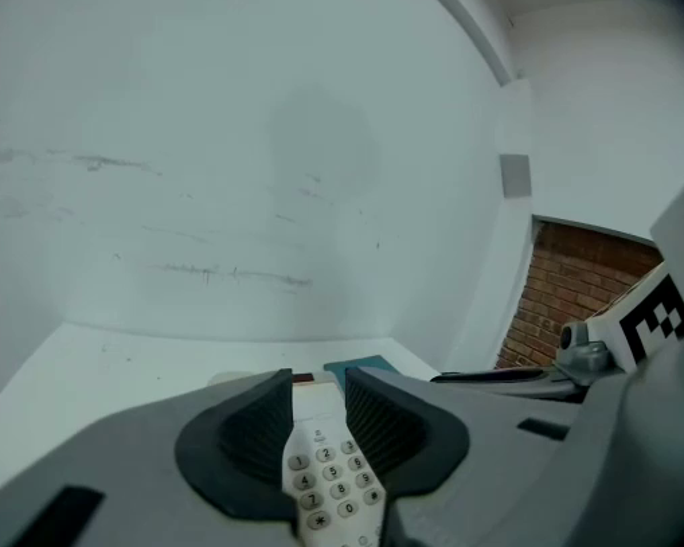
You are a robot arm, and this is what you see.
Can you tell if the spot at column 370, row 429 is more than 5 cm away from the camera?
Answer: yep
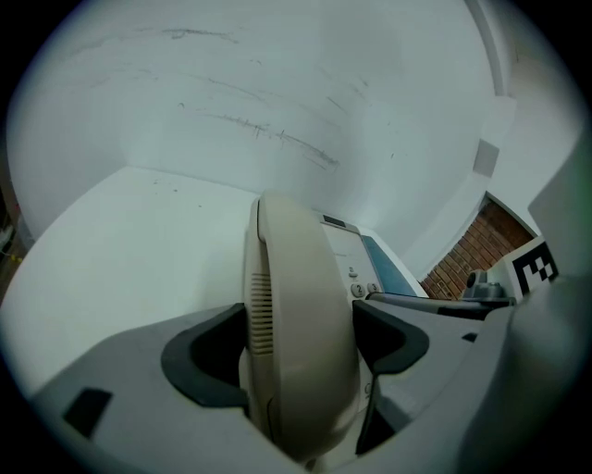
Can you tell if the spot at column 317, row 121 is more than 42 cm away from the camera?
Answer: nope
